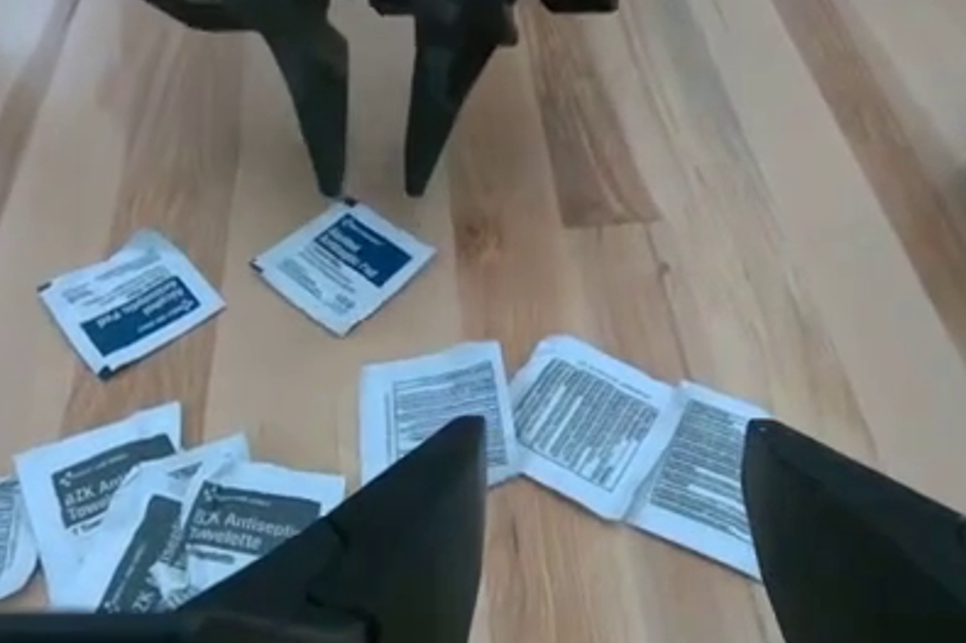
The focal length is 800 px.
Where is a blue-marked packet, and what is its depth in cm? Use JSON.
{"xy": [348, 260], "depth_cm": 30.1}
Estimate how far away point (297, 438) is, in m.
0.26
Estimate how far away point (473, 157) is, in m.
0.34
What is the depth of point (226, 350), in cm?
27.6
